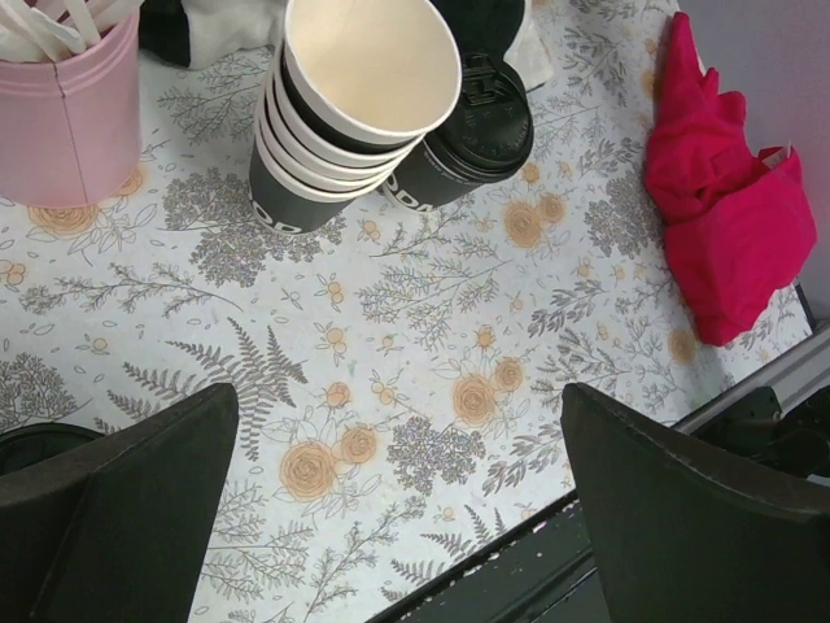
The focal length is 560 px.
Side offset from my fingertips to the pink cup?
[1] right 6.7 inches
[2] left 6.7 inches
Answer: [2]
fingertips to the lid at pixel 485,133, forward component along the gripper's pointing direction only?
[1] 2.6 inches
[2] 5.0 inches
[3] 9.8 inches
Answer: [3]
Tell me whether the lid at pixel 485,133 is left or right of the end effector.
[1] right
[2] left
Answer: [1]
